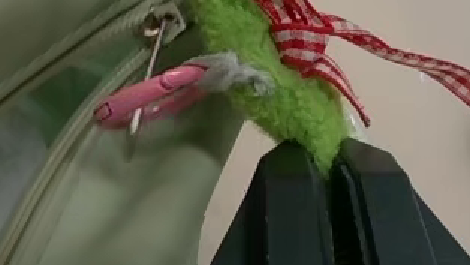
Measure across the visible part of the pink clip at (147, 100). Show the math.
Real size ≈ 1.9 cm
Edge pixels: (97, 120), (196, 81)
Size in the image = sqrt((196 - 97)^2 + (120 - 81)^2) = 106 px
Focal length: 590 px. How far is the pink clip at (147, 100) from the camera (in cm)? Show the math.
Depth = focal length * real size / size in the image = 590 * 1.9 / 106 = 10.6 cm
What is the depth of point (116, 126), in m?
0.11
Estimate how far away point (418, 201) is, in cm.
7.9
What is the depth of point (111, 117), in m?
0.10
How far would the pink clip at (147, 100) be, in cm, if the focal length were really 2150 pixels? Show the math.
Depth = focal length * real size / size in the image = 2150 * 1.9 / 106 = 38.5 cm
